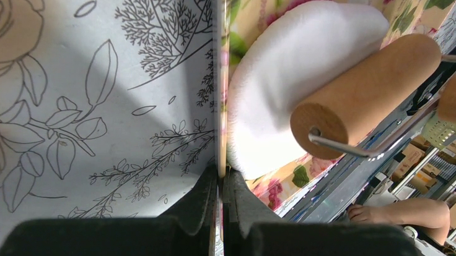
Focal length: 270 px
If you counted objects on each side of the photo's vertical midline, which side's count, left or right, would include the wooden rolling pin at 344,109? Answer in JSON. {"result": "right"}
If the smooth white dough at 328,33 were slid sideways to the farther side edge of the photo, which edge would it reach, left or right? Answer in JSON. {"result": "left"}
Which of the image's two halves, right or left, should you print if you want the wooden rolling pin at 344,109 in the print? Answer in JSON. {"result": "right"}
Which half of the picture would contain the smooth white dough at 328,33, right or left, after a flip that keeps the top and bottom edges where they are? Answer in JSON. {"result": "left"}
